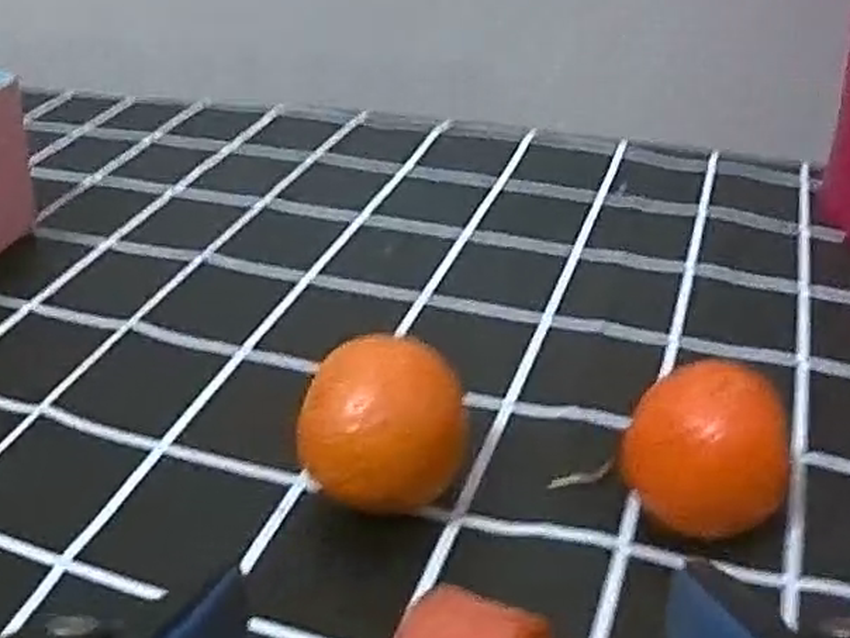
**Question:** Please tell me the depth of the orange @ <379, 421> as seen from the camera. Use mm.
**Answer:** 219

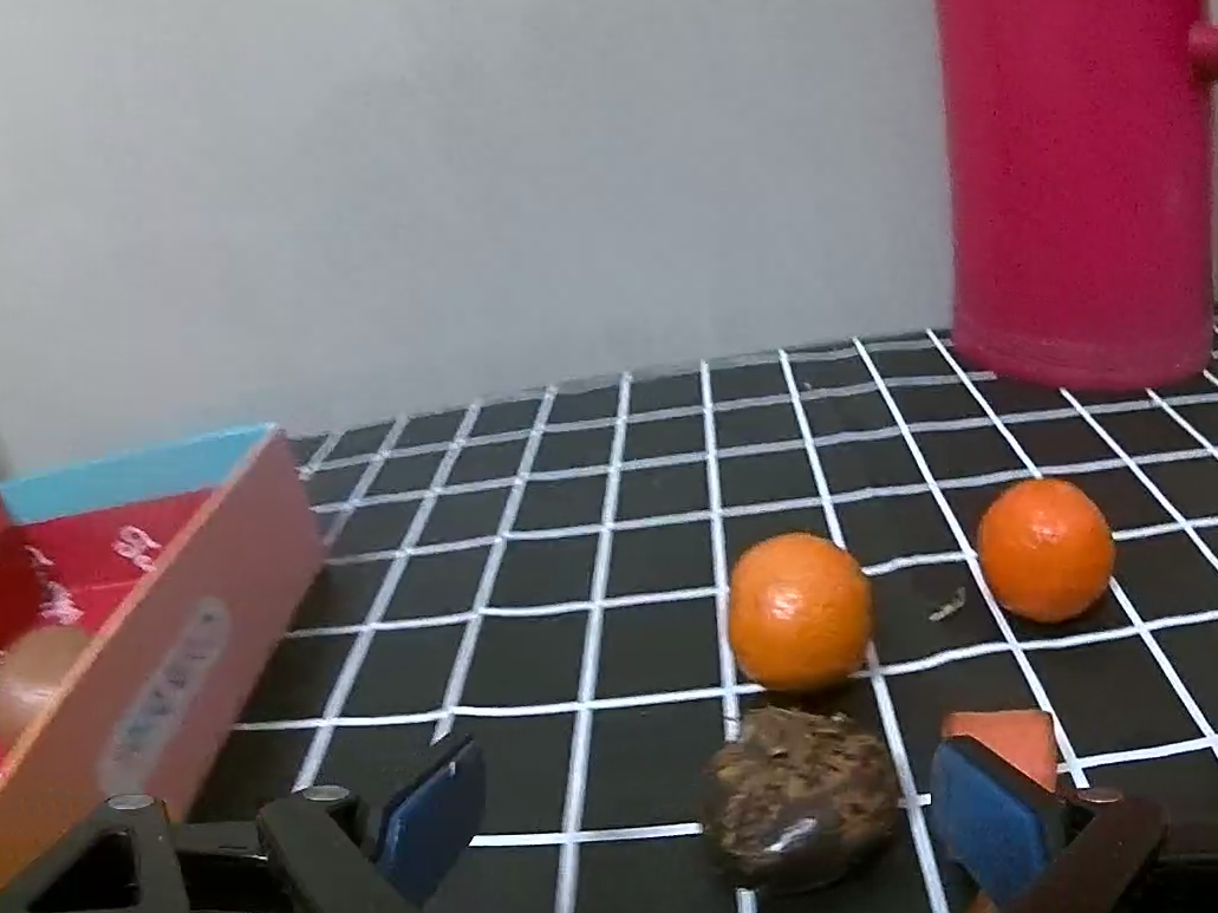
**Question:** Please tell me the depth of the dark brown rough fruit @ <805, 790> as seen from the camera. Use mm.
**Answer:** 167

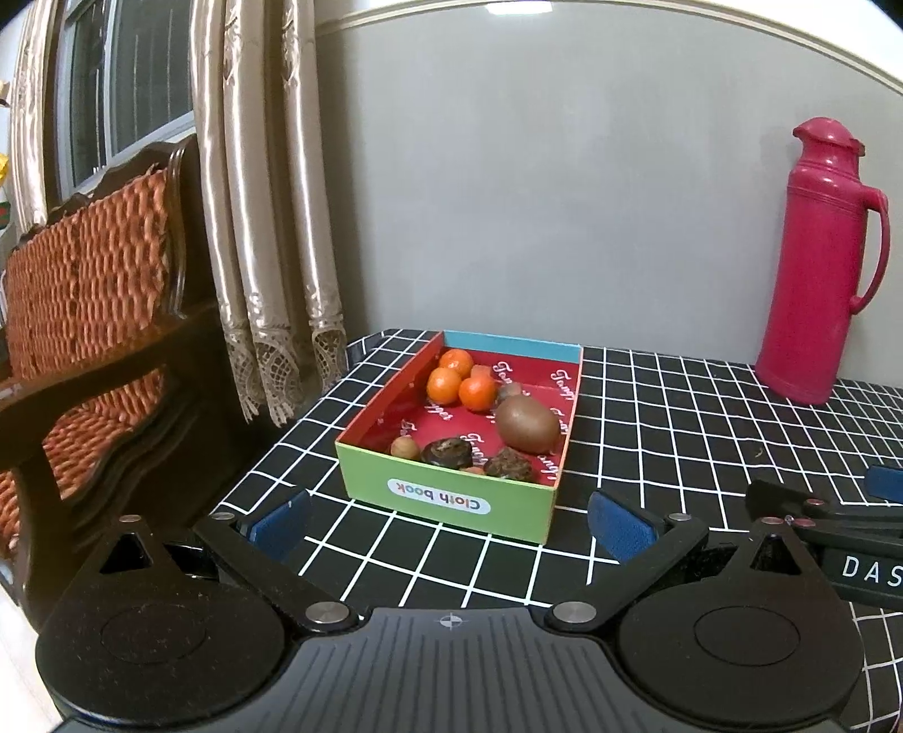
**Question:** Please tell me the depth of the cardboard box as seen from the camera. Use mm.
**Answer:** 279

